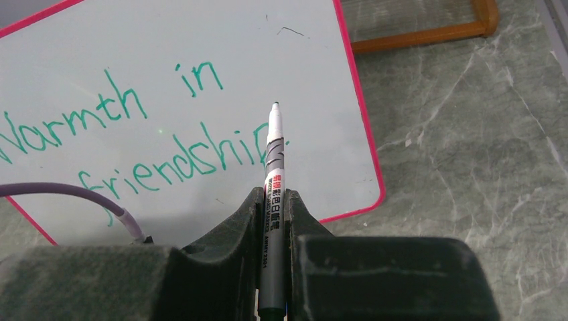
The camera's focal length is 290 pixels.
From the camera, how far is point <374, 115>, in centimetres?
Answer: 41.1 cm
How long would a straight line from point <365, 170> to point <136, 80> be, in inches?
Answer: 9.7 in
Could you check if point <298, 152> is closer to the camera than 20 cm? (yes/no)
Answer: no
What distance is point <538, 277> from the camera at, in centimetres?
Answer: 29.5 cm
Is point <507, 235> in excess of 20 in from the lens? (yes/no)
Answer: no
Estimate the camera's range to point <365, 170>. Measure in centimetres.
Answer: 31.6 cm
